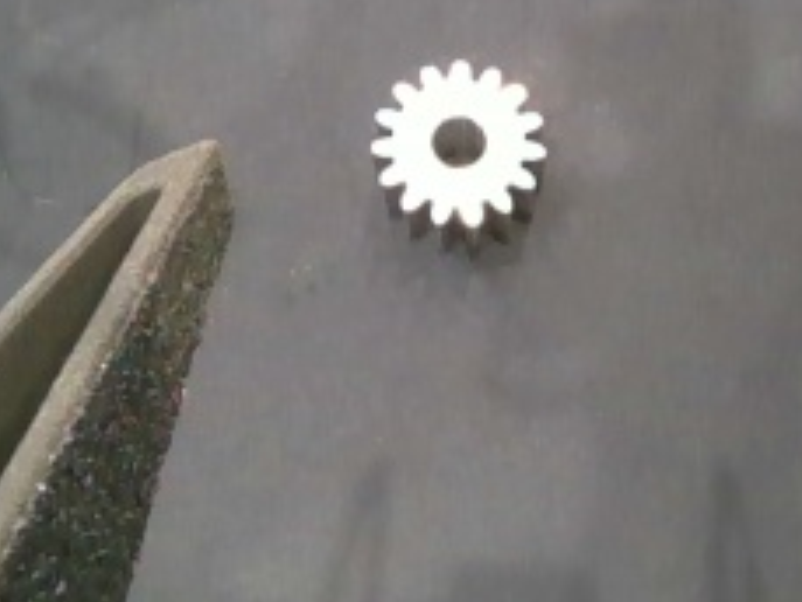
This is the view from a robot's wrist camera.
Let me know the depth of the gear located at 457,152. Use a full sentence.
The gear located at 457,152 is at a depth of 0.345m.
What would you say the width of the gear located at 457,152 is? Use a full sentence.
The span of the gear located at 457,152 from edge to edge is 0.046m.
